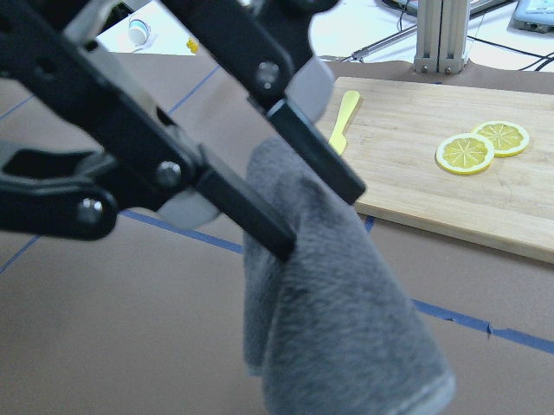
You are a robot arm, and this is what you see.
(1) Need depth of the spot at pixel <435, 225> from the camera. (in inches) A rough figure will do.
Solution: 15
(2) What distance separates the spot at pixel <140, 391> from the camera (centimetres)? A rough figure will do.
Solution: 35
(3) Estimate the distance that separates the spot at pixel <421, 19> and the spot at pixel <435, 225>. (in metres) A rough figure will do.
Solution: 0.31
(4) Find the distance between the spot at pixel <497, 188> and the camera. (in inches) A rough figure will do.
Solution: 16
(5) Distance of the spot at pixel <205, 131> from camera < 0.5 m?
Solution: no
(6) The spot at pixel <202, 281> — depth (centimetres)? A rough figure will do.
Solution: 41
